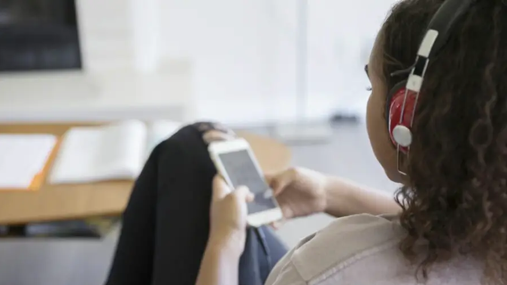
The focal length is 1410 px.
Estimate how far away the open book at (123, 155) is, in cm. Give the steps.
Edge pixels: (50, 182), (180, 124)
Real size ≈ 26.1 cm
Size in pixels = √((180 − 50)² + (182 − 124)²) = 142 px
Depth = focal length × real size ÷ size in pixels = 1410 × 26.1 ÷ 142 = 259.2 cm
